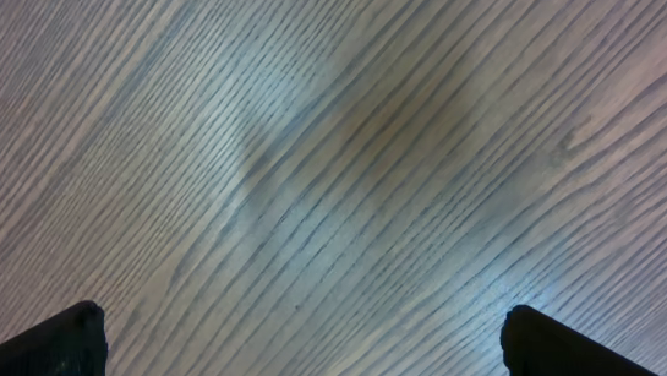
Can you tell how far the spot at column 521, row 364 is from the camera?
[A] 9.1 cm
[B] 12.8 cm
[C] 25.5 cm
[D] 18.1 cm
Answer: [A] 9.1 cm
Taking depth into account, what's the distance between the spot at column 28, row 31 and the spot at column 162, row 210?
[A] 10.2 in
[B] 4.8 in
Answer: [B] 4.8 in
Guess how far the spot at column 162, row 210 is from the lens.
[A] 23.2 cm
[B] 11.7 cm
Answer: [A] 23.2 cm
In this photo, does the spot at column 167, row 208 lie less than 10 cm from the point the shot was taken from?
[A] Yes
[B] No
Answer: [B] No
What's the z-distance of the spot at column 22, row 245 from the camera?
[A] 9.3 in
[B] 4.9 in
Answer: [A] 9.3 in
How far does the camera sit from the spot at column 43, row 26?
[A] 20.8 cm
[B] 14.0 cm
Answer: [A] 20.8 cm
